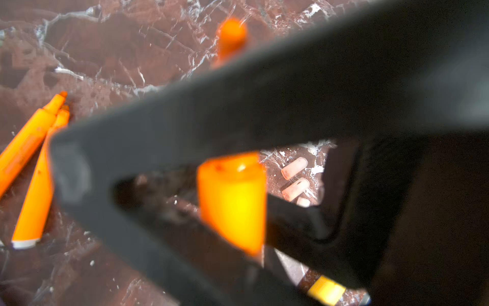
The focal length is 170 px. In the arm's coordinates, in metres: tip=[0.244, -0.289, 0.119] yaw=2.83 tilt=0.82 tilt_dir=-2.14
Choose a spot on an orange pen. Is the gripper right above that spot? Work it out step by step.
Orange pen: at (39, 186)
Where the gripper would land: (216, 231)
Error right in the picture ≈ -0.160 m
Error up in the picture ≈ 0.041 m
Picture right, in the arm's axes = (cos(yaw), sin(yaw)) = (cos(2.83), sin(2.83)) = (-0.952, 0.307)
Picture up, in the arm's axes = (-sin(yaw), cos(yaw)) = (-0.307, -0.952)
Move = error right * picture right + error up * picture up = -0.160 * (-0.952, 0.307) + 0.041 * (-0.307, -0.952) = (0.140, -0.088) m
Goal = tip + move = (0.244, -0.289) + (0.140, -0.088) = (0.384, -0.377) m
Distance to move = sqrt(0.140^2 + (-0.088)^2) = 0.165 m
Lined up (within 0.02 m)? 0.165 >= 0.02, so no
